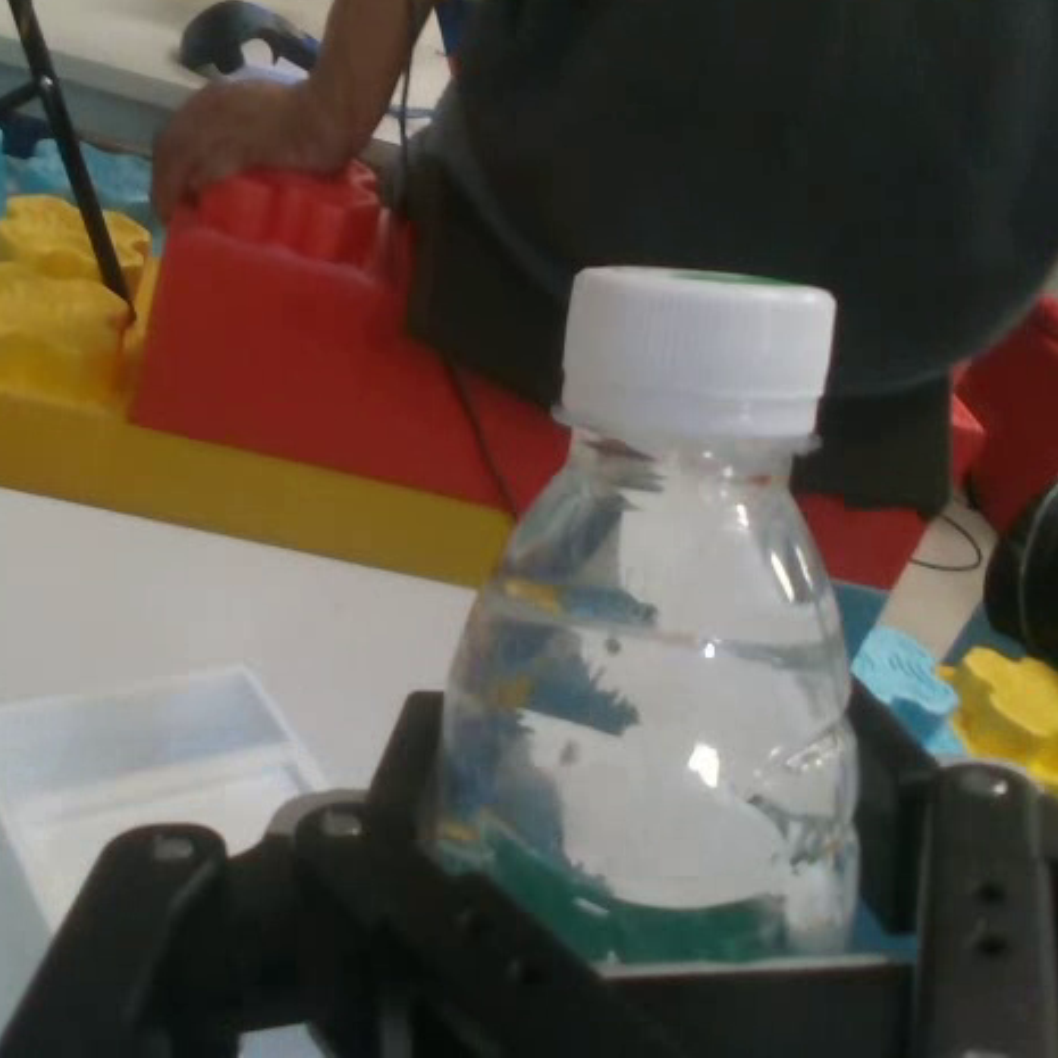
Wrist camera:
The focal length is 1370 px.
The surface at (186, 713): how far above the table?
Around 66 millimeters.
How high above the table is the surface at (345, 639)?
Around 0 millimeters.
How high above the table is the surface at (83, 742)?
Around 66 millimeters.
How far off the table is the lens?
Around 384 millimeters.
